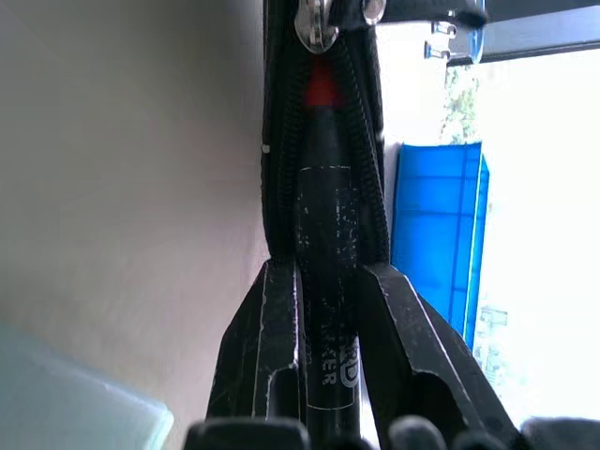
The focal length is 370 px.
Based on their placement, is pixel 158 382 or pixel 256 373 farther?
pixel 158 382

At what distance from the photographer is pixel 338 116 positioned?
0.089m

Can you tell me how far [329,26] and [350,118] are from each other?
0.81 inches

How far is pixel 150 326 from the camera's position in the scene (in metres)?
0.129

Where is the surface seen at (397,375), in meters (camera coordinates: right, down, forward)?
(0.017, 0.025, 0.062)

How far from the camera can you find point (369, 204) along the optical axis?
9.3 centimetres

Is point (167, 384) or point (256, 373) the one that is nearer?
point (256, 373)

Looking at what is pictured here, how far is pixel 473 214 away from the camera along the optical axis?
39.8 centimetres

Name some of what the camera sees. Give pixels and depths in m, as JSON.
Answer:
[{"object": "red marker", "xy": [324, 244], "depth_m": 0.087}]

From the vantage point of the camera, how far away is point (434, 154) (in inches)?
16.80

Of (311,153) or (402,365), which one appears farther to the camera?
(311,153)

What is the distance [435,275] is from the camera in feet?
1.379

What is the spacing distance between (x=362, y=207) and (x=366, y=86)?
29 mm

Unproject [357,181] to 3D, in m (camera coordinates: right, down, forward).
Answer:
(0.016, -0.011, 0.092)

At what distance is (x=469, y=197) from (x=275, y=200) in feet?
1.200

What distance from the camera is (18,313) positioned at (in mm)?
92

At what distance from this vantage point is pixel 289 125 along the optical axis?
0.294ft
